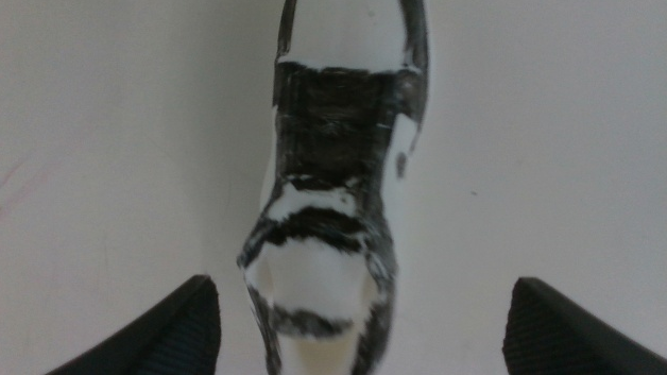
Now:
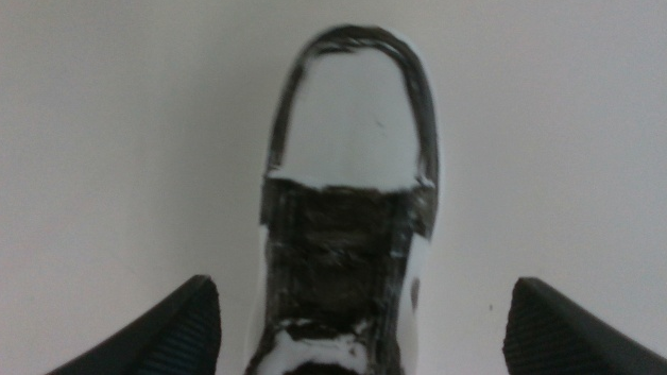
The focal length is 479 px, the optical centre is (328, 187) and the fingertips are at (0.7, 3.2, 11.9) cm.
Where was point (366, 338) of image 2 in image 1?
[355, 190]
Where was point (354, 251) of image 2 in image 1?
[347, 122]
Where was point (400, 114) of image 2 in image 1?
[390, 5]
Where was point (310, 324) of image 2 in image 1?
[311, 179]
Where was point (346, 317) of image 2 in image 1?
[340, 174]
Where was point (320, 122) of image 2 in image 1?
[321, 12]
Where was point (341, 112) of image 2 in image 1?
[339, 3]
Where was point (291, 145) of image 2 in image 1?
[296, 31]
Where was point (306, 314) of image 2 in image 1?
[307, 172]
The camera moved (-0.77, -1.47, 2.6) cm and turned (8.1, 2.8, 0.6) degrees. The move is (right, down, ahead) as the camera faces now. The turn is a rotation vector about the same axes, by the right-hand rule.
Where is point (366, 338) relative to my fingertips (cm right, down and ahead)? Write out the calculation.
Match in image 1: (355, 190)
Lens distortion: small
With the camera's turn undone = (355, 190) rotated by (-8.1, -2.8, -0.6) degrees = (332, 258)
Shift in y = 258 - 338 = -80 px
Pixels from centre = 258 - 187 = 71 px
Depth = (focal length * move down - pixels from centre * move ahead) / shift = (479 * (-1.47) - 71 * 2.6) / (-80) = (-704.13 - 184.6) / (-80) = -888.73 / (-80) = 11.1 cm
Right of the camera = (x - centre x) * depth / focal length = (366 - 328) * 11.1 / 479 = 0.9 cm
Down from the camera = (y - centre y) * depth / focal length = (338 - 187) * 11.1 / 479 = 3.5 cm
From the fingertips = (right, down, depth) - fingertips = (0.9, 3.5, 11.1) - (0.7, 3.2, 11.9) = (0.2, 0.3, -0.8) cm
Between the fingers? yes
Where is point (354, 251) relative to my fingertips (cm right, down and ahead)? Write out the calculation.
Match in image 1: (347, 122)
Lens distortion: small
With the camera's turn undone = (347, 122) rotated by (-8.1, -2.8, -0.6) degrees = (323, 190)
Shift in y = 190 - 251 = -61 px
Pixels from centre = 190 - 187 = 3 px
Depth = (focal length * move down - pixels from centre * move ahead) / shift = (479 * (-1.47) - 3 * 2.6) / (-61) = (-704.13 - 7.8) / (-61) = -711.93 / (-61) = 11.7 cm
Right of the camera = (x - centre x) * depth / focal length = (354 - 328) * 11.7 / 479 = 0.6 cm
Down from the camera = (y - centre y) * depth / focal length = (251 - 187) * 11.7 / 479 = 1.6 cm
From the fingertips = (right, down, depth) - fingertips = (0.6, 1.6, 11.7) - (0.7, 3.2, 11.9) = (-0.1, -1.6, -0.2) cm
Between the fingers? maybe
